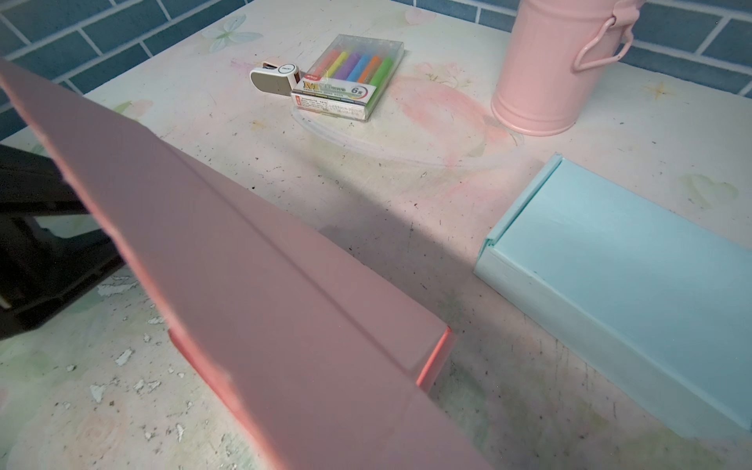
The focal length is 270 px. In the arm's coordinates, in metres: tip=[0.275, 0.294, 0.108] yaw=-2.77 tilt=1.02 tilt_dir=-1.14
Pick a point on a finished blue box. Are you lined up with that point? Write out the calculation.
Finished blue box: pixel (628, 281)
Where the gripper would land if lowered vertically: (393, 408)
Gap right in the image ≈ 0.149 m
Gap up in the image ≈ 0.061 m
Image right, in the arm's axes = (cos(yaw), sin(yaw)) = (cos(-2.77), sin(-2.77)) = (-0.932, -0.363)
Image up, in the arm's axes = (-sin(yaw), cos(yaw)) = (0.363, -0.932)
Move = gap right × image right + gap up × image up = 0.149 × (-0.932, -0.363) + 0.061 × (0.363, -0.932) = (-0.117, -0.111) m
Goal = tip + move = (0.275, 0.294) + (-0.117, -0.111) = (0.158, 0.183) m
Distance to move = √((-0.117)² + (-0.111)²) = 0.161 m
Lined up (within 0.02 m)? 0.161 ≥ 0.02, so no
